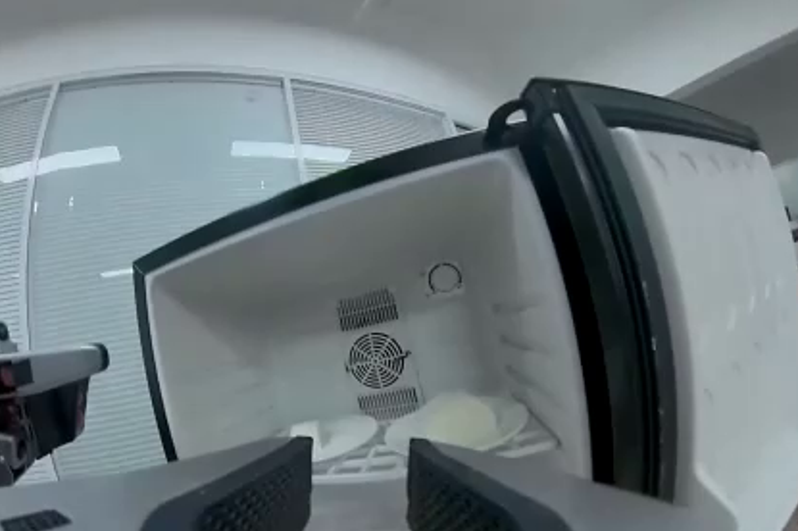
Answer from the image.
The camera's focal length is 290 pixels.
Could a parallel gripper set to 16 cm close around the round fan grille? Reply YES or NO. YES
